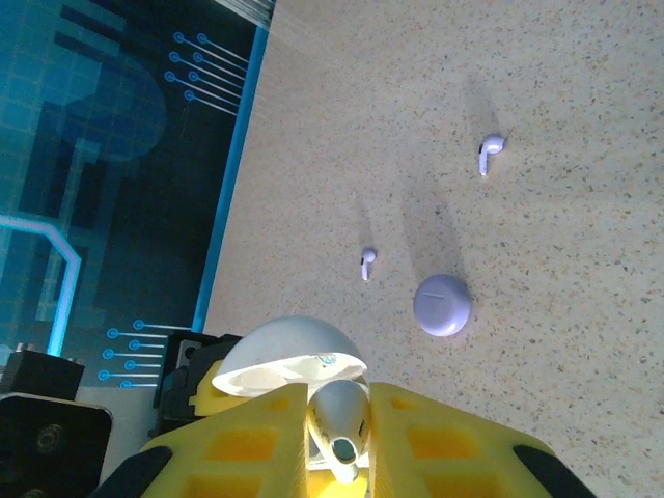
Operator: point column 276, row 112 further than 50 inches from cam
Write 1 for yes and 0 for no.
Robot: 0
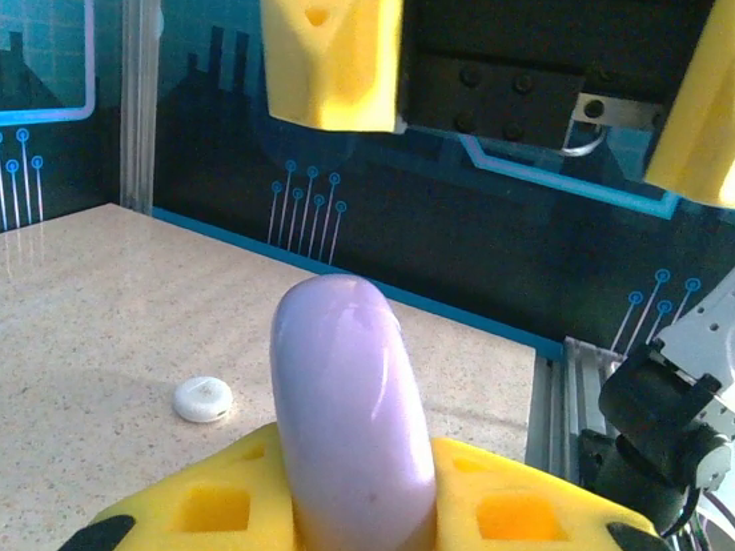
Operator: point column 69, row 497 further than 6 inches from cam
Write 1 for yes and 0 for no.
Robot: 1
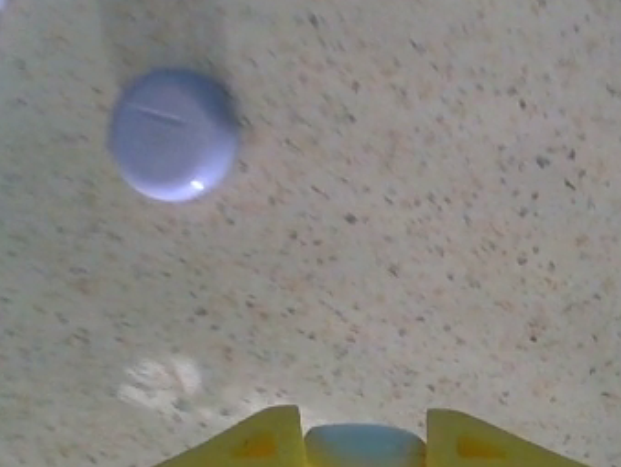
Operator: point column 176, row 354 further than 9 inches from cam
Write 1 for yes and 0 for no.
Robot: 1
